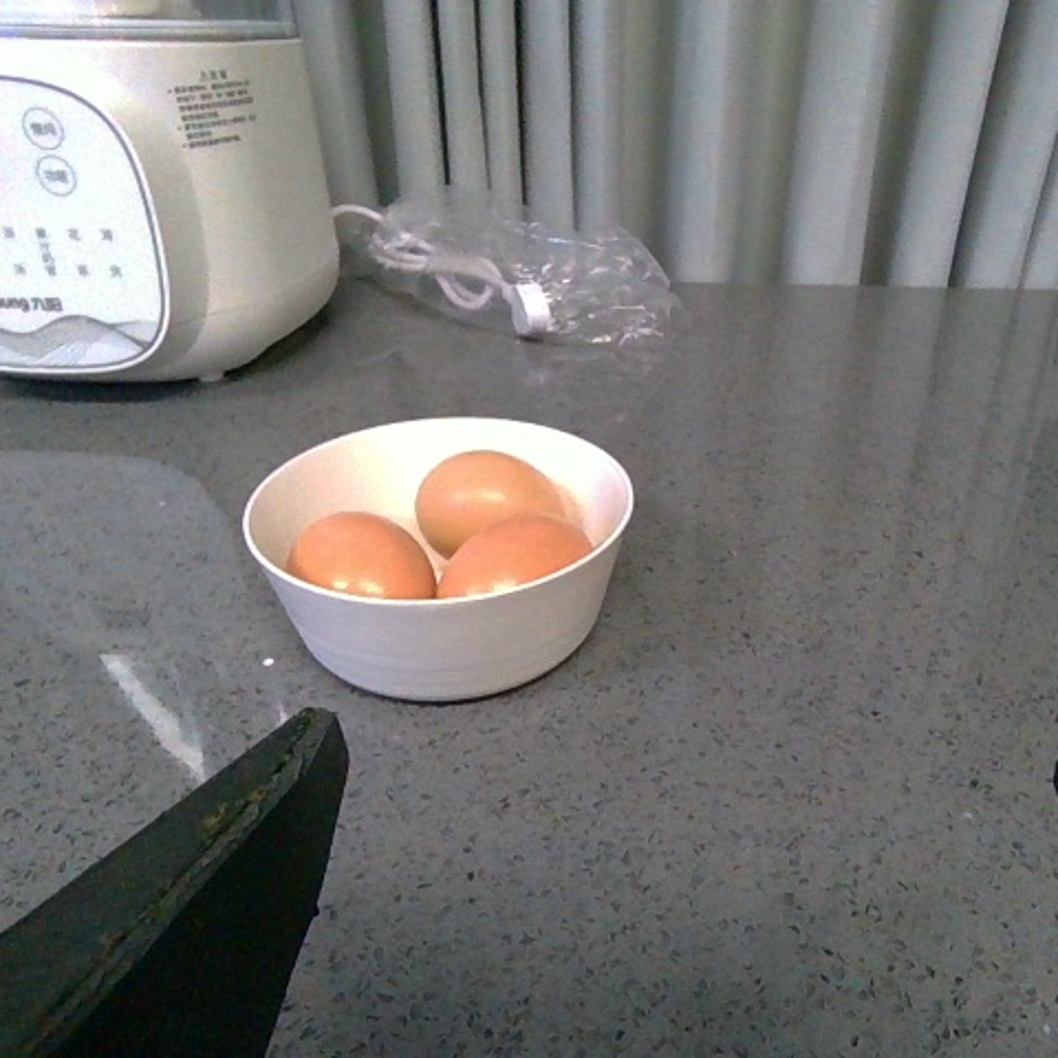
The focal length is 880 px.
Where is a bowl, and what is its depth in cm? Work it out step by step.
Position in the image: (477, 644)
Edges: (256, 558), (616, 558)
Apparent size = 616 - 256 = 360 px
Actual size ≈ 10.2 cm
Depth = focal length * actual size / apparent size = 880 * 10.2 / 360 = 24.9 cm
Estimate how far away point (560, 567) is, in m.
0.25
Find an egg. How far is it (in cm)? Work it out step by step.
Position in the image: (355, 552)
Edges: (293, 547), (429, 560)
Apparent size = sqrt((429 - 293)^2 + (560 - 547)^2) = 137 px
Actual size ≈ 4.1 cm
Depth = focal length * actual size / apparent size = 880 * 4.1 / 137 = 26.3 cm
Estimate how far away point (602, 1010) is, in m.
0.18
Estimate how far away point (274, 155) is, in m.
0.45
